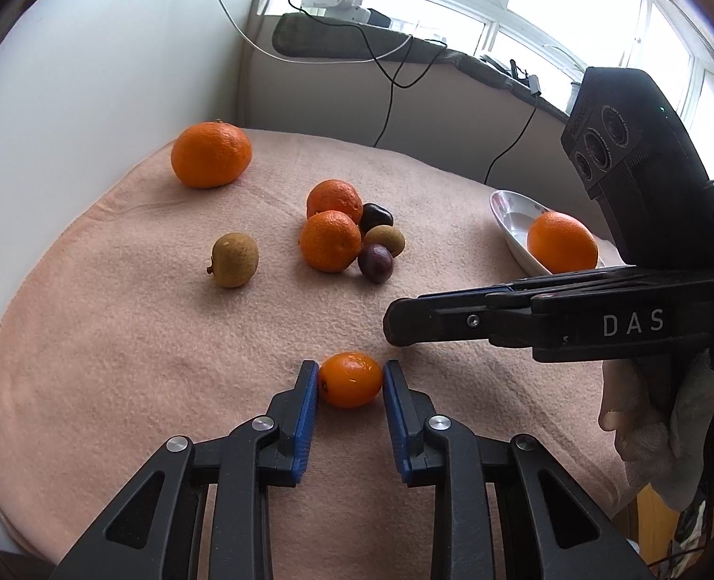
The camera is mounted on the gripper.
Depth difference? the point at (344,275) vs. the small orange fruit near (350,379).
[a] 48 mm [b] 67 mm
Answer: b
Work out how far the cloth-covered counter near (123,349) is from the camera's viewpoint.
[a] 62 mm [b] 102 mm [c] 168 mm
Answer: b
What's the distance from my viewpoint to the point at (415,312)?
[a] 120 mm [b] 60 mm [c] 30 mm [d] 237 mm
Answer: a
which of the point at (162,186) and the point at (482,68) does the camera see from farther away
[a] the point at (482,68) [b] the point at (162,186)
Answer: a
Q: distance between the cloth-covered counter near (123,349) and the small orange fruit near (350,379)?
[a] 499 mm [b] 234 mm [c] 110 mm
Answer: c
Can you see whether the point at (356,50) or the point at (187,220) is farther from the camera?
[a] the point at (187,220) [b] the point at (356,50)
Answer: b
